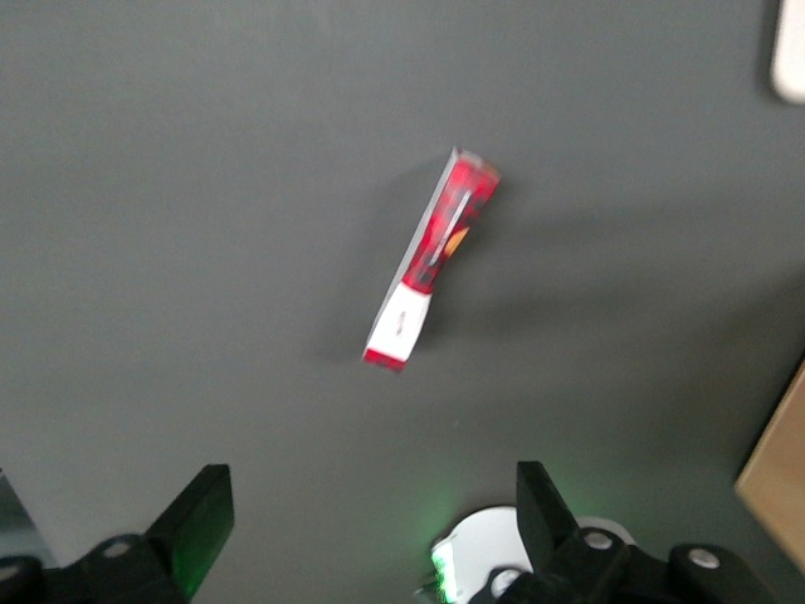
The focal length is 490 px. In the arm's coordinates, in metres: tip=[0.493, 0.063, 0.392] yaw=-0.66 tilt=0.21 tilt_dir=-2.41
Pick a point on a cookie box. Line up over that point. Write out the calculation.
Cookie box: pixel (432, 257)
Spot straight below the gripper: (405, 224)
Gap right in the picture ≈ 0.028 m
Gap up in the picture ≈ -0.021 m
Picture right, in the arm's axes = (cos(yaw), sin(yaw)) = (cos(-0.66), sin(-0.66)) = (0.790, -0.613)
Picture up, in the arm's axes = (-sin(yaw), cos(yaw)) = (0.613, 0.790)
Move = gap right * picture right + gap up * picture up = 0.028 * (0.790, -0.613) + (-0.021) * (0.613, 0.790) = (0.009, -0.034) m
Goal = tip + move = (0.493, 0.063) + (0.009, -0.034) = (0.502, 0.029) m
Length of the move = sqrt(0.009^2 + (-0.034)^2) = 0.035 m
Lined up already (within 0.02 m)? 0.035 >= 0.02, so no
